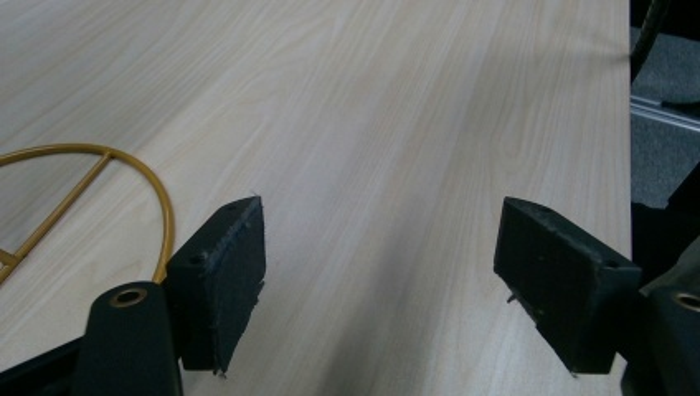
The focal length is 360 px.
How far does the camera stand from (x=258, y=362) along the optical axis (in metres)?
0.161

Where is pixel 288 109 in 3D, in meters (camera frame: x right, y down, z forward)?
(-0.043, -0.061, 0.247)

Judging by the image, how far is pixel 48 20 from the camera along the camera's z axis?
30.0cm

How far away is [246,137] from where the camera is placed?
0.233 m

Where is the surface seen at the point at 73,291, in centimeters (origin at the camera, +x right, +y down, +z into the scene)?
(-13.8, 4.6, 17.7)

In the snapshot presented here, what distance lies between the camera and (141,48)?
281 mm

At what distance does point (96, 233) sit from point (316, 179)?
0.124 metres

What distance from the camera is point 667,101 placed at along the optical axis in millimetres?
1267

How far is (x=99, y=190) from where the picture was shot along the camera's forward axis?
0.684ft

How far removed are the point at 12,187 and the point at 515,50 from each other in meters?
0.359

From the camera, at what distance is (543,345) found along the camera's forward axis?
0.167m

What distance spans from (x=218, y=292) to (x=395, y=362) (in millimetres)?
115

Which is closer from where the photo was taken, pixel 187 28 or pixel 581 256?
pixel 581 256

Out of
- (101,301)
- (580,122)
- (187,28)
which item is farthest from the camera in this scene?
(187,28)

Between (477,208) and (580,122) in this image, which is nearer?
(477,208)

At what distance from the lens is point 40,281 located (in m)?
0.179

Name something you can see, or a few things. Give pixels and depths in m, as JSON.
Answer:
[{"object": "stand", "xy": [142, 172], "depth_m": 0.214}]
